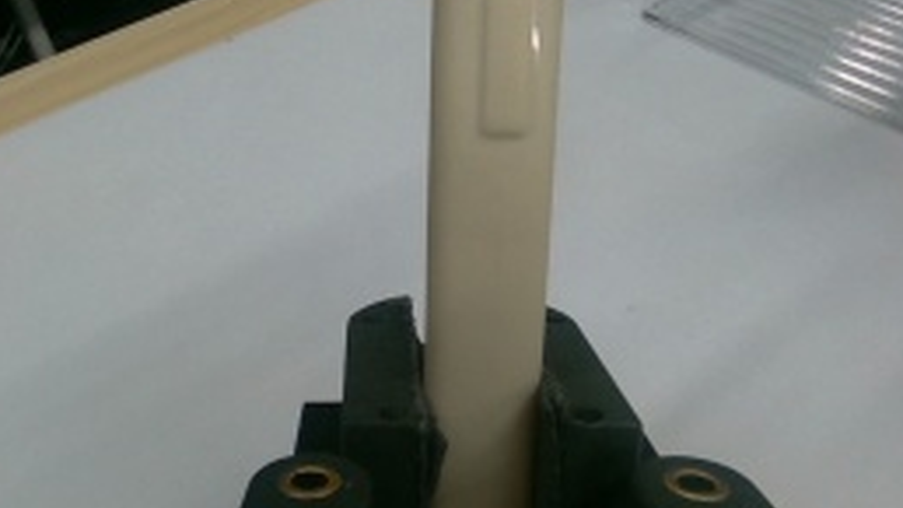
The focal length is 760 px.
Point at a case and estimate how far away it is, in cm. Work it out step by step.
Pixel: (495, 159)
Edge pixels: (430, 313), (545, 316)
Size in the image = √((545 - 430)² + (316 - 313)²) = 115 px
Real size ≈ 1.2 cm
Depth = focal length × real size / size in the image = 760 × 1.2 / 115 = 7.9 cm
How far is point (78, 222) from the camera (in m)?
0.288
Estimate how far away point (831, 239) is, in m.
0.248
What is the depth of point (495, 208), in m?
0.078
